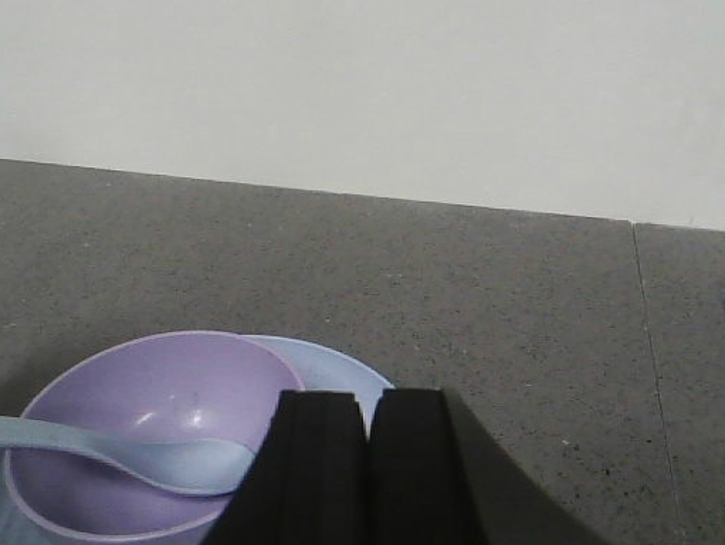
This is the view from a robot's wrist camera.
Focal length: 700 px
Which of the spot at pixel <315, 145> or the spot at pixel <610, 352> is the shorter distance from the camera?
The spot at pixel <610, 352>.

In this picture, how far from the camera is the spot at pixel <219, 139>?
Approximately 699 millimeters.

Is distance camera to the spot at pixel <647, 101> smaller than 1000 millimeters? Reply YES or NO.
YES.

Estimate the camera's range to the spot at pixel <34, 169>.
Approximately 751 millimeters.

Camera-to-spot at pixel <644, 331> range?
Approximately 488 millimeters.

